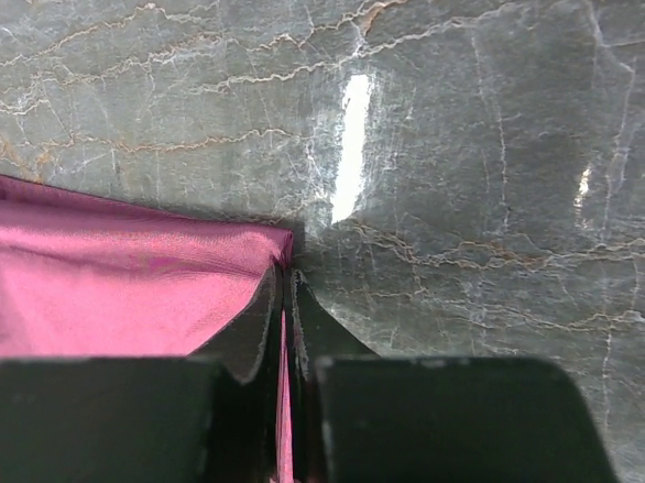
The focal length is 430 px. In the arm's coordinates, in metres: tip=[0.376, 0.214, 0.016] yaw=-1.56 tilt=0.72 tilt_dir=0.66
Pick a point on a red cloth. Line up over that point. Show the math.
Red cloth: pixel (54, 273)
Spot straight below the gripper: (290, 275)
Error right in the image ≈ -0.133 m
Error up in the image ≈ -0.026 m
Image right, in the arm's axes = (cos(yaw), sin(yaw)) = (cos(-1.56), sin(-1.56)) = (0.011, -1.000)
Image up, in the arm's axes = (-sin(yaw), cos(yaw)) = (1.000, 0.011)
Move = error right · image right + error up · image up = -0.133 · (0.011, -1.000) + (-0.026) · (1.000, 0.011) = (-0.027, 0.133) m
Target = tip + move = (0.376, 0.214) + (-0.027, 0.133) = (0.349, 0.347) m
Length of the move = √((-0.027)² + 0.133²) = 0.136 m
Lined up before moving (within 0.02 m)? 0.136 ≥ 0.02, so no
